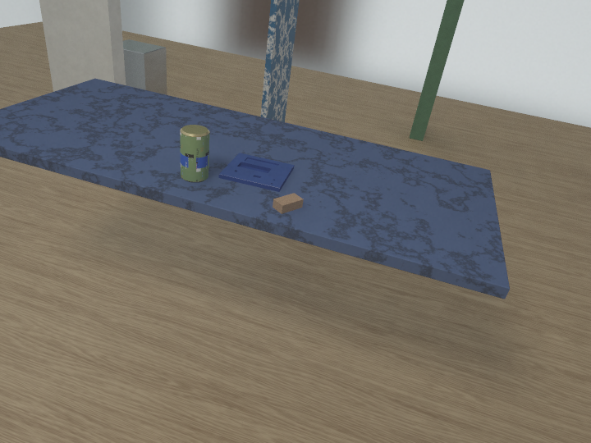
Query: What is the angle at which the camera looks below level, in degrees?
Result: 32
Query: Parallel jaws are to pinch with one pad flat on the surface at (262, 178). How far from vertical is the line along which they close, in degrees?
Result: 2
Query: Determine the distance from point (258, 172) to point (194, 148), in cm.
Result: 18.2
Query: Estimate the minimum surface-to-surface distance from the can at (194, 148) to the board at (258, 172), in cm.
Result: 2.5
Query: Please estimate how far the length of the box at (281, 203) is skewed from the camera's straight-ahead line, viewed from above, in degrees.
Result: 45
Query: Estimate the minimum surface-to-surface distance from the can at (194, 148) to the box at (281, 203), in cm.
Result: 18.7
